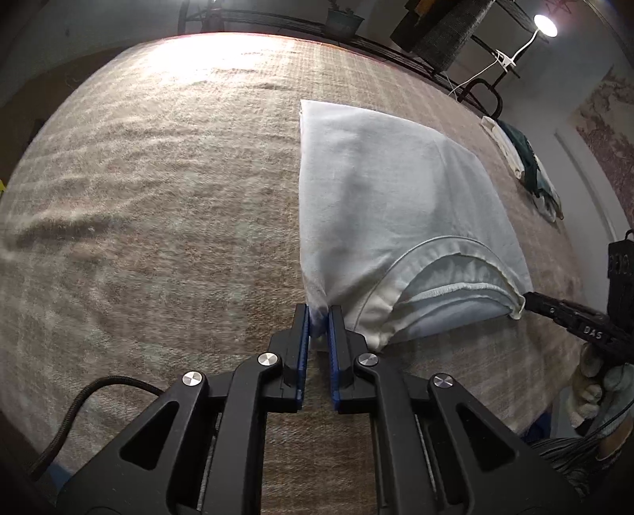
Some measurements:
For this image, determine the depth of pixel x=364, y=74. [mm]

~307 mm

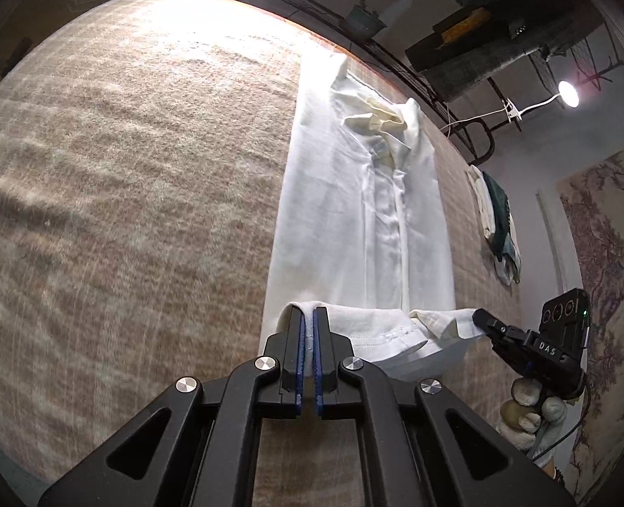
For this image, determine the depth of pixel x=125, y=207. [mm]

~116 mm

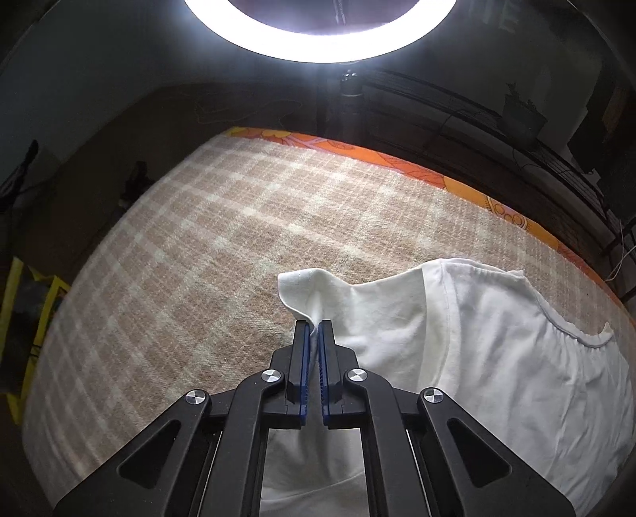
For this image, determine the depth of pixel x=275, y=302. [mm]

~156 mm

